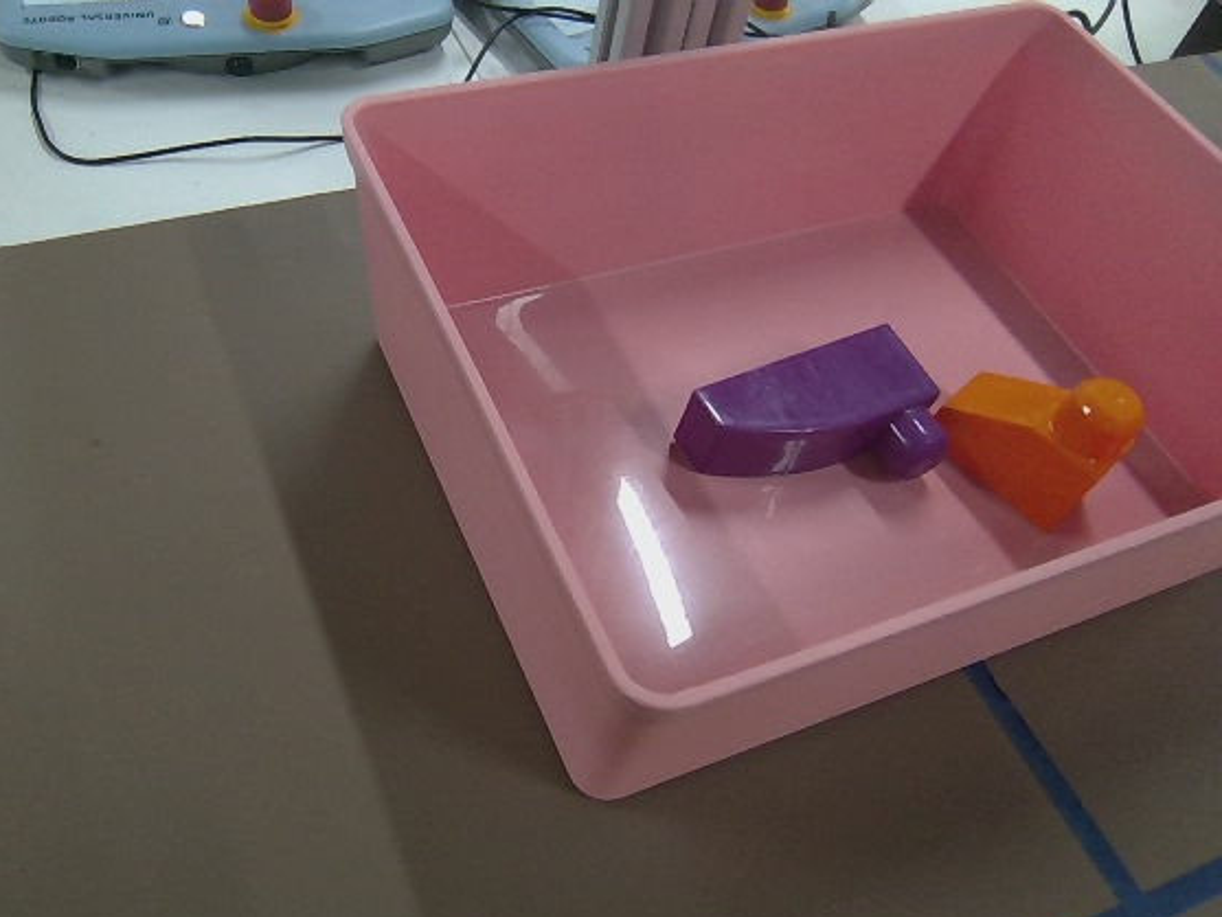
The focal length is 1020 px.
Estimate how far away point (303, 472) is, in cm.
39.0
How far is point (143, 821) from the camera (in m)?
0.314
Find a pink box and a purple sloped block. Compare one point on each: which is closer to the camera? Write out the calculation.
Pink box: at (604, 240), depth: about 44.8 cm
Purple sloped block: at (806, 411), depth: about 38.8 cm
Compare the depths: 38.8 < 44.8
Answer: purple sloped block
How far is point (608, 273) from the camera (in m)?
0.464
